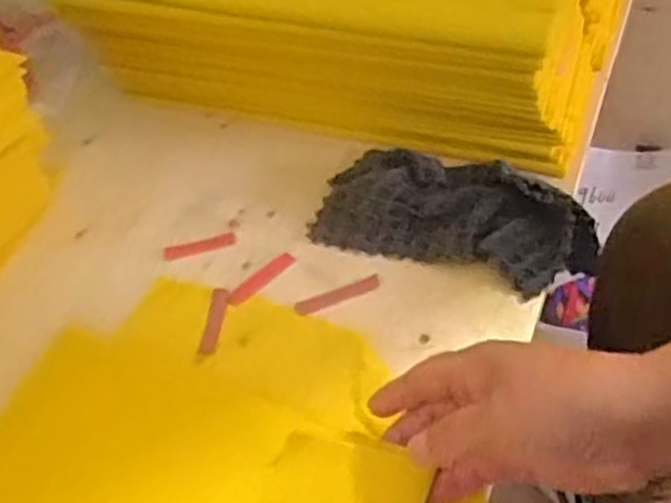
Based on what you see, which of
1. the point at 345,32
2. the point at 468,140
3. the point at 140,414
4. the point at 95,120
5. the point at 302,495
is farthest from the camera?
the point at 95,120

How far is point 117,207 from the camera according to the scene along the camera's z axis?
0.60 meters

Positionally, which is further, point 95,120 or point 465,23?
point 95,120

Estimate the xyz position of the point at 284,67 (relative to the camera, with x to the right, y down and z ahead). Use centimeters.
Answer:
(-3.6, -13.2, 57.2)

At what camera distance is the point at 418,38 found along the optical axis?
0.49 metres

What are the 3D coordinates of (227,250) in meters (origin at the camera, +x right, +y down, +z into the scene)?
(-0.071, -0.002, 0.551)

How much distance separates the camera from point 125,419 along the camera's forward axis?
0.47m

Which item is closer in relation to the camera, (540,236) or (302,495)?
(302,495)

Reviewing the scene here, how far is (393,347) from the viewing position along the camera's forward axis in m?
0.49

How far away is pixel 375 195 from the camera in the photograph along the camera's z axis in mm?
540

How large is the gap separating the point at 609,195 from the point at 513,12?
0.53 meters

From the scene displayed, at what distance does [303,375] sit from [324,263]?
0.09 meters

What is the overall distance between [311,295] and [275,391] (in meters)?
0.07

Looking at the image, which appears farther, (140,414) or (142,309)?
(142,309)

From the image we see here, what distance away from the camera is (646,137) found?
970 mm

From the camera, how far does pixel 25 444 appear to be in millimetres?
460

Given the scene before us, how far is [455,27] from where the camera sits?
486 mm

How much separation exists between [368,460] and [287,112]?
0.29m

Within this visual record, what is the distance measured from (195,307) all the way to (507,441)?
0.24m

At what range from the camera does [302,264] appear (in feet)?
1.76

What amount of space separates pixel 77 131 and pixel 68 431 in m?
0.28

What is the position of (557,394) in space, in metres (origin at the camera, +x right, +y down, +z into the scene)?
(0.094, 0.060, 0.345)

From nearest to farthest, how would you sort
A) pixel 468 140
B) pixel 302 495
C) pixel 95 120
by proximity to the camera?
pixel 302 495, pixel 468 140, pixel 95 120
